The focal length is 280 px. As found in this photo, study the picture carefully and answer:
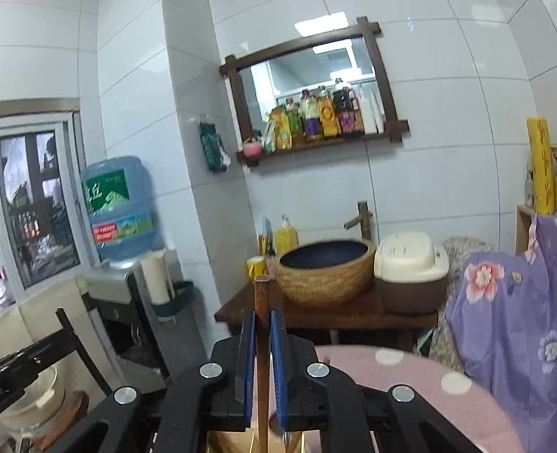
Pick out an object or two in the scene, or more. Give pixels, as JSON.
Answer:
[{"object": "round pink table", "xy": [418, 387]}, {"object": "brown wooden chopstick", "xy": [261, 297]}]

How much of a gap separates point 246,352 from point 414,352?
0.909m

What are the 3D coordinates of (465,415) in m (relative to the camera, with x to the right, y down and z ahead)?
(0.355, 0.336, 0.331)

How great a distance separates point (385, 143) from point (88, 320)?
147.7 cm

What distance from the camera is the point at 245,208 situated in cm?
131.5

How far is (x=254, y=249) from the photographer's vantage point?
134.8cm

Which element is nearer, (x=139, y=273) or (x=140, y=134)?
(x=139, y=273)

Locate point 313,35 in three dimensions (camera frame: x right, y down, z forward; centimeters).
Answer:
(16.5, -84.1, 99.7)

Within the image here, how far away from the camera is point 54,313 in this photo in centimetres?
79.1

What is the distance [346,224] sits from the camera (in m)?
1.072

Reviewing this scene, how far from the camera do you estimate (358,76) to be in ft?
3.412

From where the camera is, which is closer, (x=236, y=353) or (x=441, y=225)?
(x=236, y=353)

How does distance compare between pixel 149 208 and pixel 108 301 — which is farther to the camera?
pixel 149 208

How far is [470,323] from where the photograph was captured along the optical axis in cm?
61.1

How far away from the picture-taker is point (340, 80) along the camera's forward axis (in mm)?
991

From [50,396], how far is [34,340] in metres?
0.421

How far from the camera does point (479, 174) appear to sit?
94.0cm

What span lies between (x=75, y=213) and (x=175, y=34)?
89.5 centimetres
